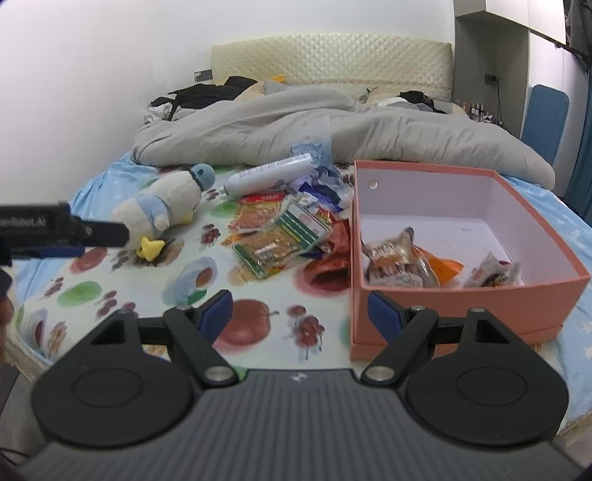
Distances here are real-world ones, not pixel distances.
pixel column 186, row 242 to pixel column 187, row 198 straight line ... 89 mm
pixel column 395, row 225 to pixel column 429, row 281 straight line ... 195 mm
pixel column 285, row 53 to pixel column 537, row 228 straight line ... 1914 mm
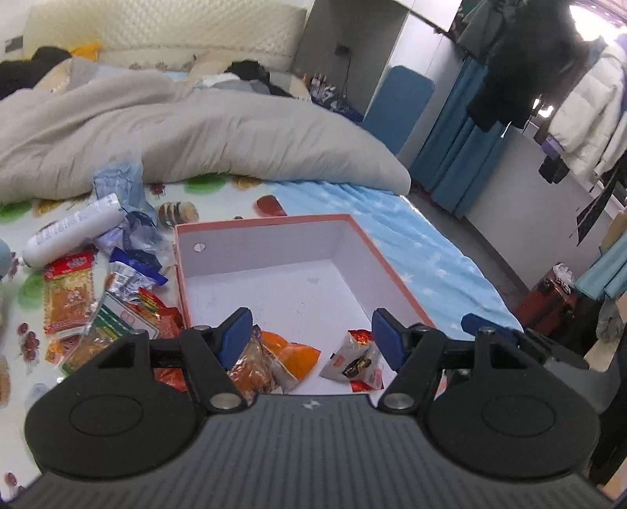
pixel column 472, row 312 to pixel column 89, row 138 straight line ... 971 mm
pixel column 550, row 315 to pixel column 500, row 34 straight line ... 1460 mm
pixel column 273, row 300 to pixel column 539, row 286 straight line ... 1541 mm
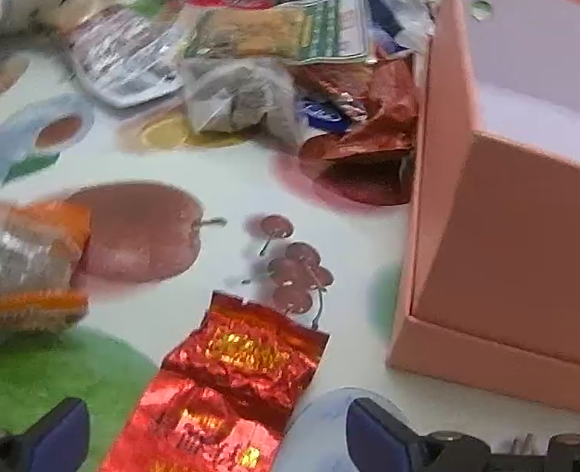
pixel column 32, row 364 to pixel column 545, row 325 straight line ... 210 mm
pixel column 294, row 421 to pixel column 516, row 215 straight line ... 117 mm
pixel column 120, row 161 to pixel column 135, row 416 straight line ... 190 mm
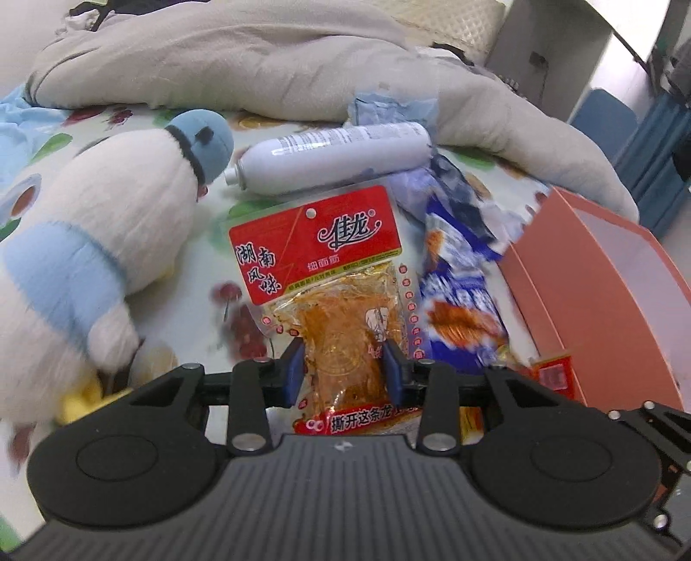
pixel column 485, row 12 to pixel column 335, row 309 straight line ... 1972 mm
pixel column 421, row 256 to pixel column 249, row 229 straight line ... 199 mm
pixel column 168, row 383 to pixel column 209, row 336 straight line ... 138 mm
